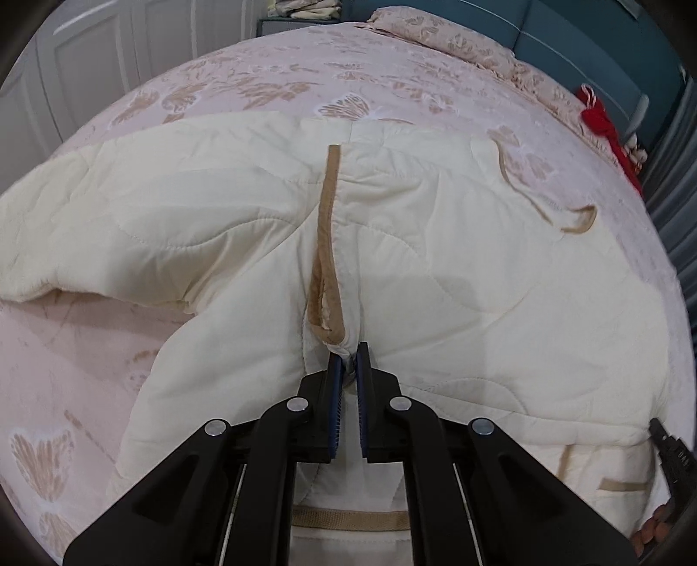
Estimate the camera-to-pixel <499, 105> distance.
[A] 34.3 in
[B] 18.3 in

[B]

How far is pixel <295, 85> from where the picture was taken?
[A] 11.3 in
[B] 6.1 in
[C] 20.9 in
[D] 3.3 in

[A]

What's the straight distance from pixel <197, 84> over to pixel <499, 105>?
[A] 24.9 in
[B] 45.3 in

[A]

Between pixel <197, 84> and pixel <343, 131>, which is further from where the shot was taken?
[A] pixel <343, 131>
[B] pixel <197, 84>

[B]

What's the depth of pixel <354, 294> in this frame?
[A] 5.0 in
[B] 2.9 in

[A]

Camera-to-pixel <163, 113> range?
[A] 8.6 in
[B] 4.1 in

[A]

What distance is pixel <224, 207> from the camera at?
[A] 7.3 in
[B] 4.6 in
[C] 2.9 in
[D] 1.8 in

[B]

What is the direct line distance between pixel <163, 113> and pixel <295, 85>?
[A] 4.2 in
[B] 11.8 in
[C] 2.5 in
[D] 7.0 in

[D]

